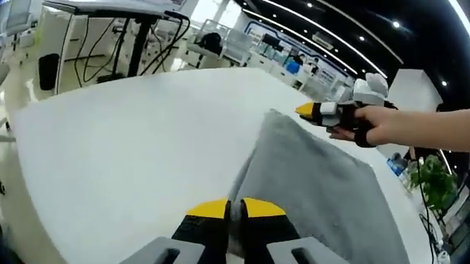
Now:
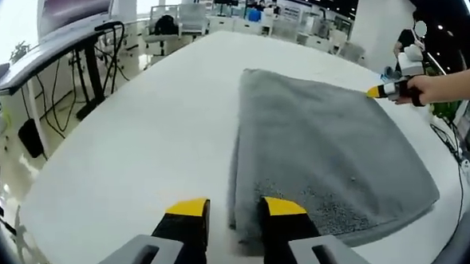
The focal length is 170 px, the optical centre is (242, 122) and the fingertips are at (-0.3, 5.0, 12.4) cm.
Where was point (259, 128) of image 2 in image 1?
[272, 156]
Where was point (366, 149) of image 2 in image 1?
[352, 209]
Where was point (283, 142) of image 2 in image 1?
[287, 175]
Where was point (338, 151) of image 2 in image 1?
[329, 199]
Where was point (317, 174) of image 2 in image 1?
[307, 210]
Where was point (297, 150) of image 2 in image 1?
[296, 185]
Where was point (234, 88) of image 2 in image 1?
[258, 120]
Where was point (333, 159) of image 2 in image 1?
[323, 204]
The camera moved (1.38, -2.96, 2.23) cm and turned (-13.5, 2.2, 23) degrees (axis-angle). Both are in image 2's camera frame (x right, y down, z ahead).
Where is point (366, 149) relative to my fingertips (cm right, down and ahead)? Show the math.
Same point in image 1: (352, 209)
Lens distortion: too large to triangulate
Depth ≈ 20.2 cm
Right of the camera ≈ 18.7 cm
Down from the camera ≈ 4.1 cm
From the fingertips = (right, down, depth) − fingertips = (18.7, 4.1, 20.2) − (-0.3, 5.0, 12.4) = (19.0, -0.9, 7.8) cm
Between the fingers? no
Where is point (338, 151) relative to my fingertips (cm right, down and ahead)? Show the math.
Same point in image 1: (329, 199)
Lens distortion: too large to triangulate
Depth ≈ 19.1 cm
Right of the camera ≈ 12.5 cm
Down from the camera ≈ 3.7 cm
From the fingertips = (right, down, depth) − fingertips = (12.5, 3.7, 19.1) − (-0.3, 5.0, 12.4) = (12.8, -1.3, 6.7) cm
Between the fingers? no
